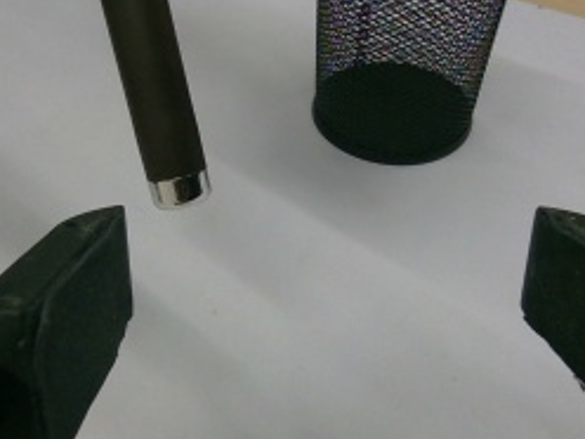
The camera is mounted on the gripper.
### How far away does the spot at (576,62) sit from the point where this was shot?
30.5 centimeters

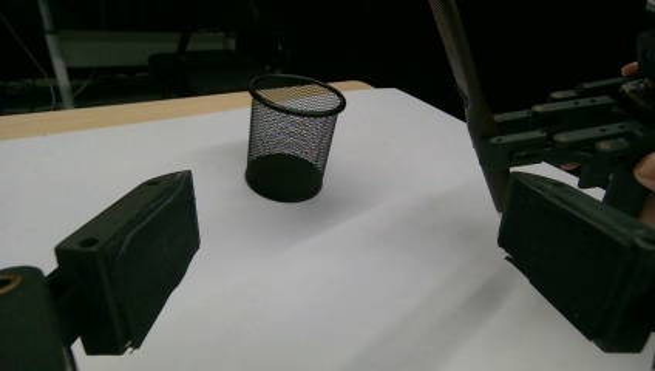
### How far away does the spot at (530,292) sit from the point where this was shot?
30.0 centimeters

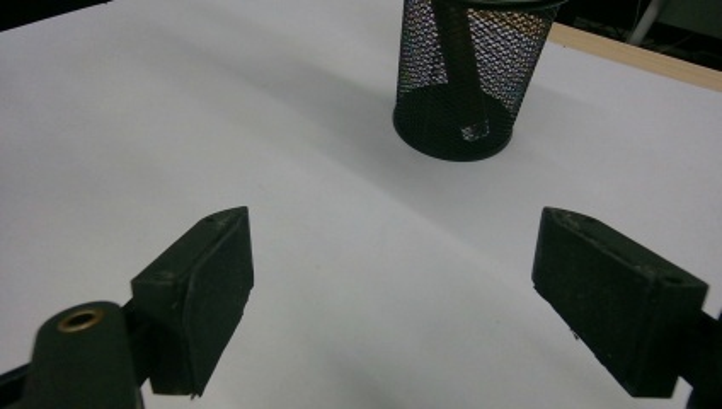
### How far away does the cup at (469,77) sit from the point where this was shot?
19.7 centimeters

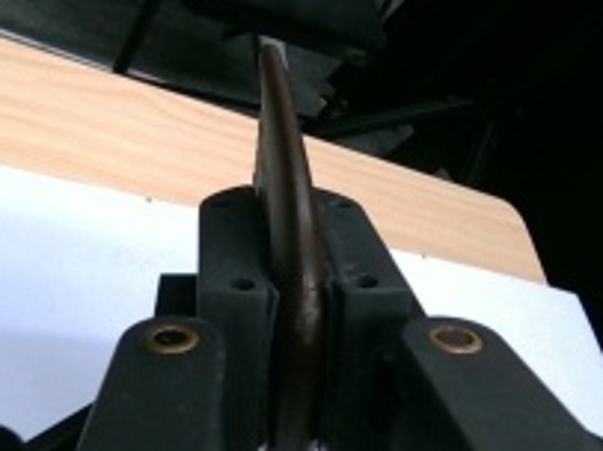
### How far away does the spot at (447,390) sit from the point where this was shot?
6.8 centimeters

